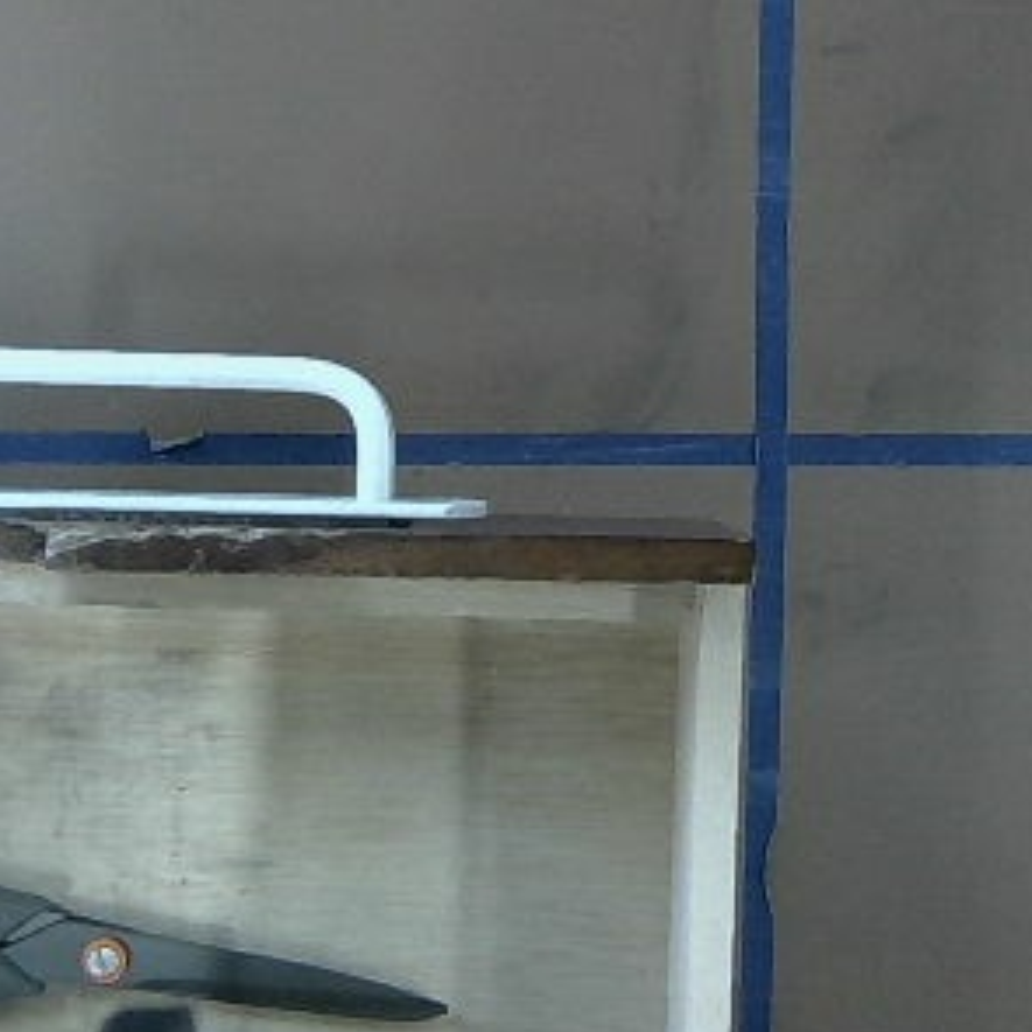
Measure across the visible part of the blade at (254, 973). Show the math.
Actual size ≈ 9.4 cm
Opposite edges: (12, 946), (412, 991)
Size in pixels = √((412 − 12)² + (991 − 946)²) = 403 px
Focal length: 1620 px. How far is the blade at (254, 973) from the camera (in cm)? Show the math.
Distance = focal length × actual size ÷ size in pixels = 1620 × 9.4 ÷ 403 = 37.8 cm
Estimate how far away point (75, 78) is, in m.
0.482
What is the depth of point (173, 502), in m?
0.343
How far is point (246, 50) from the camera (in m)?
0.481
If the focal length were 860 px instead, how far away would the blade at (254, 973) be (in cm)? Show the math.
Distance = focal length × actual size ÷ size in pixels = 860 × 9.4 ÷ 403 = 20.1 cm
